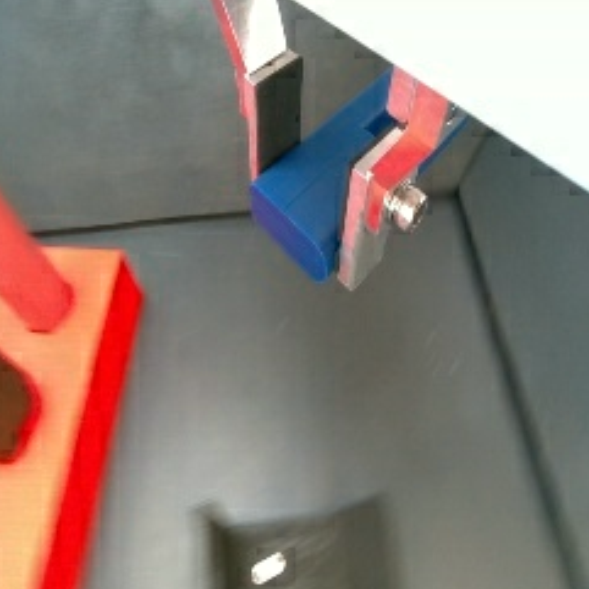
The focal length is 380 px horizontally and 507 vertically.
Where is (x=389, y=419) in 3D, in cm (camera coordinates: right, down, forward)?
(7.2, 7.1, 29.0)

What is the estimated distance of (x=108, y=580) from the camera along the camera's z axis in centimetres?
25.0

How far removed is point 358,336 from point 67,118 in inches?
11.69

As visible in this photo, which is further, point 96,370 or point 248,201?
point 248,201

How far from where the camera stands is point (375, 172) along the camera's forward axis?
0.109 metres

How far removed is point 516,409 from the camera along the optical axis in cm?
29.1

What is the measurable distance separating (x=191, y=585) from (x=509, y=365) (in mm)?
265

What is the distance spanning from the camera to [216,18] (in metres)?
0.326

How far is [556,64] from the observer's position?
0.060 metres

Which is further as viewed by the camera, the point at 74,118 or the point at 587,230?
the point at 74,118

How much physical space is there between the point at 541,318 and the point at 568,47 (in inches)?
10.78

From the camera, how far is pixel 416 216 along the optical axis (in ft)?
0.359

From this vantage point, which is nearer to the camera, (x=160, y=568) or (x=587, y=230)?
(x=160, y=568)

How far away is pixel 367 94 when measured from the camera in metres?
0.177

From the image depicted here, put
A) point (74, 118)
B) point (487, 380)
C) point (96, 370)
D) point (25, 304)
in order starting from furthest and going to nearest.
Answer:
point (74, 118) > point (487, 380) > point (96, 370) > point (25, 304)

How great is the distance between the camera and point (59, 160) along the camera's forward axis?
1.141ft

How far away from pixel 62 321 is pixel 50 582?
0.414 feet

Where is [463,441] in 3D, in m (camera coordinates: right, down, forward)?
(0.124, 0.081, 0.282)

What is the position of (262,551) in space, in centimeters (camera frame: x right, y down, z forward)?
(-2.1, 12.6, 24.9)

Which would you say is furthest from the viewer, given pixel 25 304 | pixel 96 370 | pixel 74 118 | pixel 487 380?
pixel 74 118

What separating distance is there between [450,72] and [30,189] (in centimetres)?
39.7

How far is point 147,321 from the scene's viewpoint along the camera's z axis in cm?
32.8

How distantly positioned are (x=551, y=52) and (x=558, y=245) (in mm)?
281
